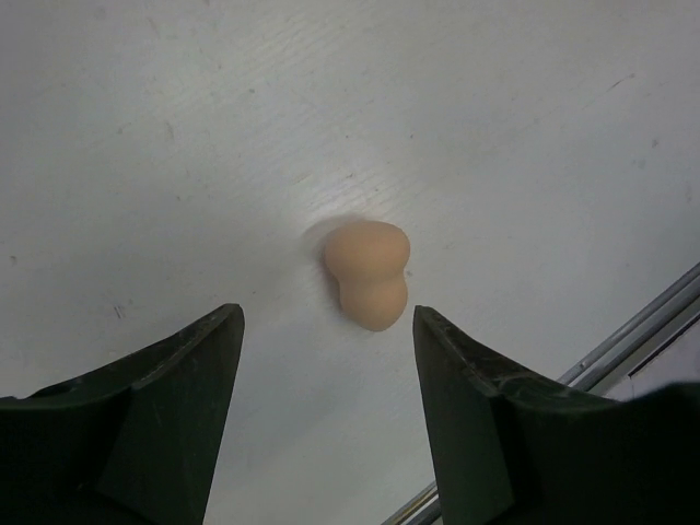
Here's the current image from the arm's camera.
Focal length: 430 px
The range from the camera to pixel (265,342) is 217 millimetres.
From where the picture was taken, pixel (111,397) is about 70 millimetres away.
The vector from pixel (652,221) to pixel (592,364) has a length of 108 millimetres.
Of pixel (74,317) and pixel (592,364), the more distant from the viewpoint is pixel (592,364).
The range from the camera to pixel (529,251) is 261 millimetres.
